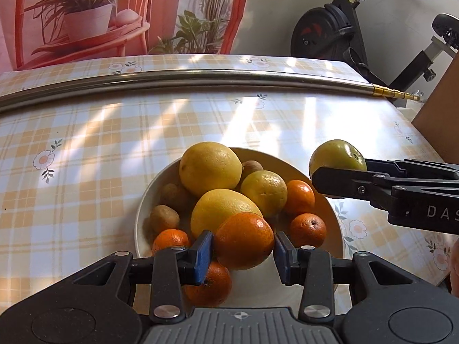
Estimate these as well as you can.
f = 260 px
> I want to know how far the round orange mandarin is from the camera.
About 13.2cm from the camera.
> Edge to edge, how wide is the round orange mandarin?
I'd say 3.5cm.
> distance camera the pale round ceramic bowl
25.3cm.
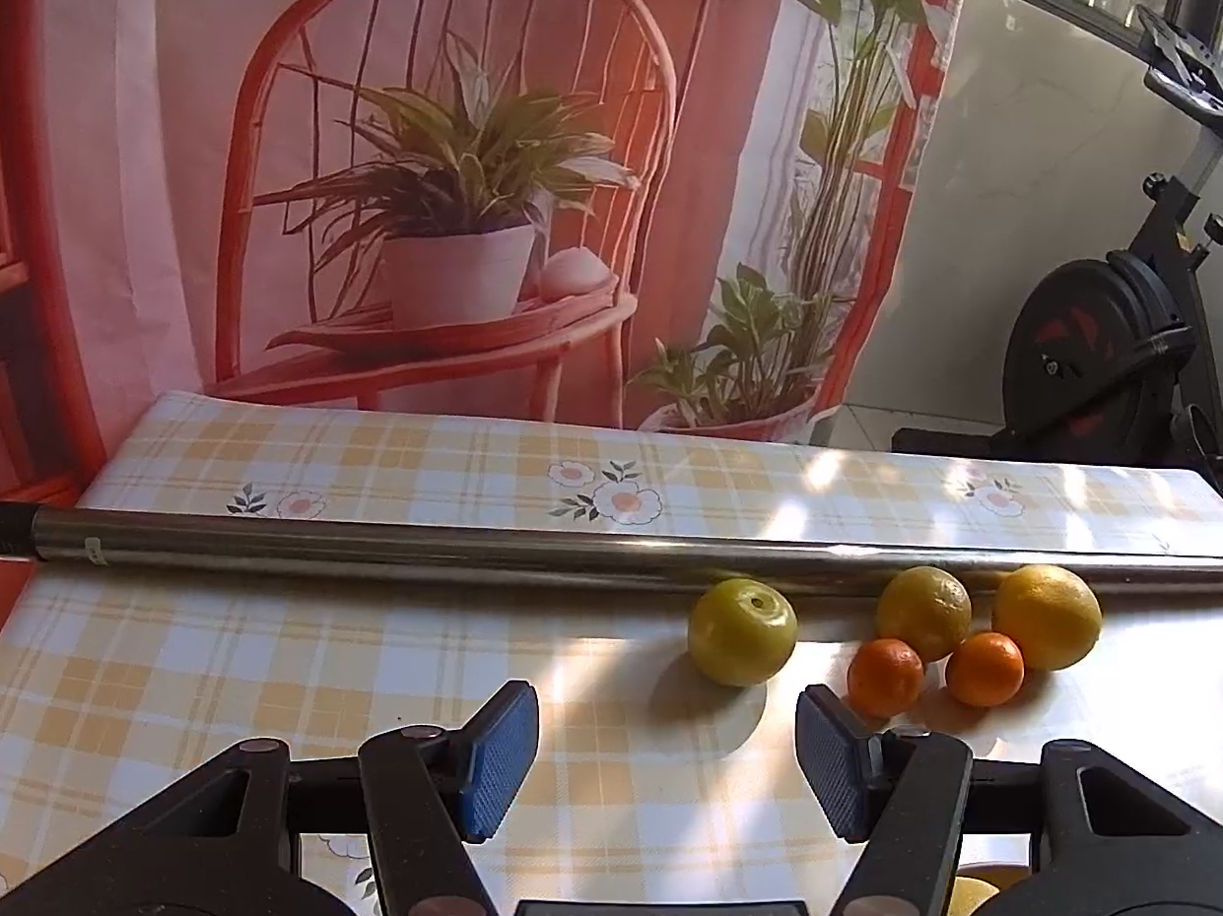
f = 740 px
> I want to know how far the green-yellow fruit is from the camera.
About 29.6cm from the camera.
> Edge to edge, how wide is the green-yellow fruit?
I'd say 4.6cm.
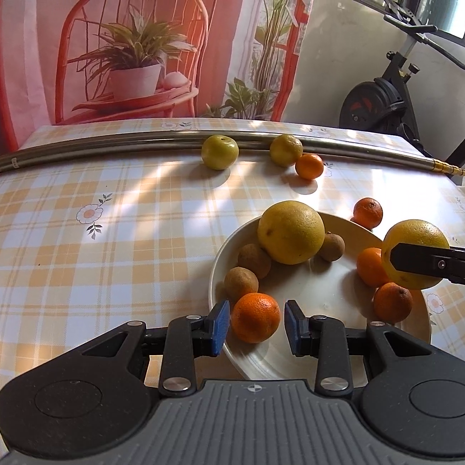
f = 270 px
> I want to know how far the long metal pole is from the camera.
About 31.3cm from the camera.
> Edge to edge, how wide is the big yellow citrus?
I'd say 5.4cm.
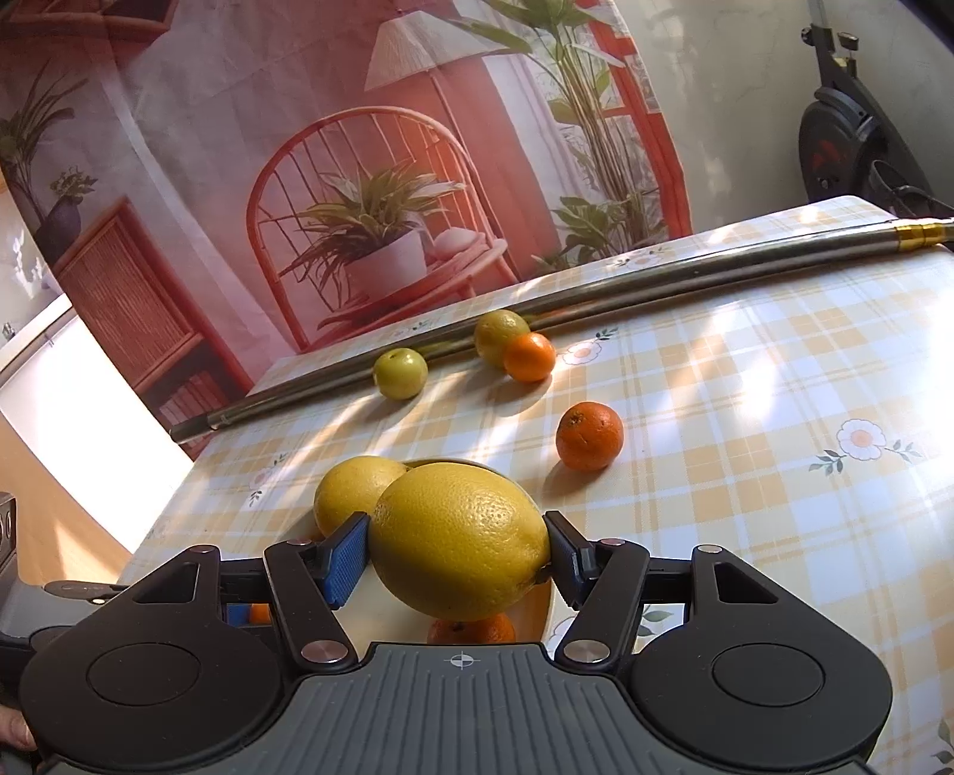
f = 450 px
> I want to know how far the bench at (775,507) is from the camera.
About 16.6cm from the camera.
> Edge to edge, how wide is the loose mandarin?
I'd say 3.7cm.
